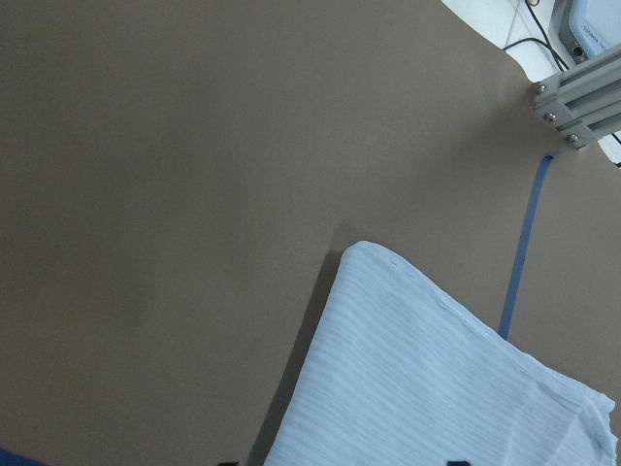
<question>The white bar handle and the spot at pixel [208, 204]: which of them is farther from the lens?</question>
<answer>I don't see a white bar handle.</answer>
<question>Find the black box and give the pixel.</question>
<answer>There isn't a black box in this view.</answer>
